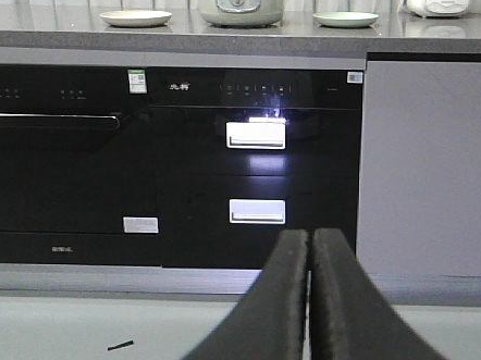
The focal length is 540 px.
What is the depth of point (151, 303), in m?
1.656
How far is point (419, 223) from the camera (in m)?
1.576
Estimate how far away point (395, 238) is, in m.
1.596
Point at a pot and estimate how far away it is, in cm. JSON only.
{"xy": [229, 1], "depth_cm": 146.3}
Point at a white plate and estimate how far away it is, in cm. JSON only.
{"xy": [122, 17], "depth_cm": 148.7}
